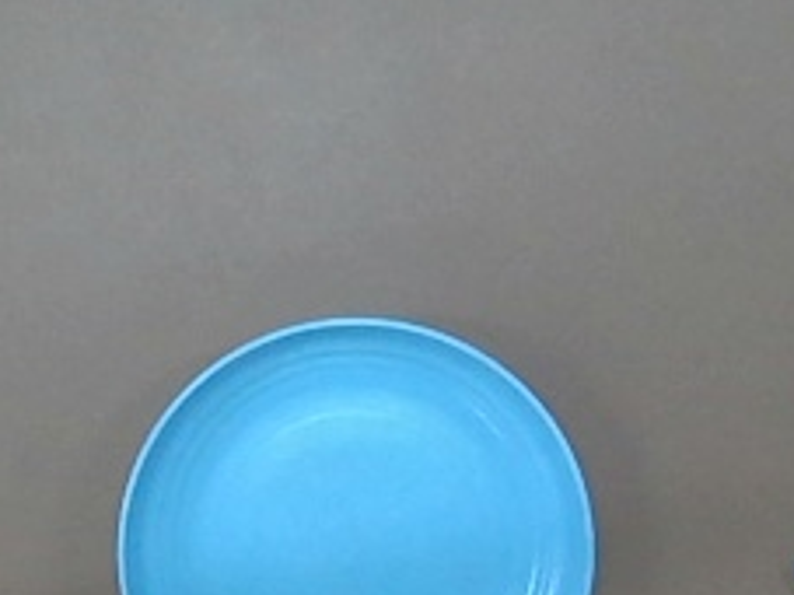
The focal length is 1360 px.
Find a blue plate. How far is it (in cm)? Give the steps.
Pixel: (358, 523)
Edges: (120, 551), (592, 551)
Span in the image = 592 - 120 = 472 px
Physical span ≈ 19.6 cm
Depth = focal length · physical span / span in the image = 1360 · 19.6 / 472 = 56.5 cm
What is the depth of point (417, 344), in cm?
55.5
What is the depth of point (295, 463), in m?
0.58
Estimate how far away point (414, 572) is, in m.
0.58
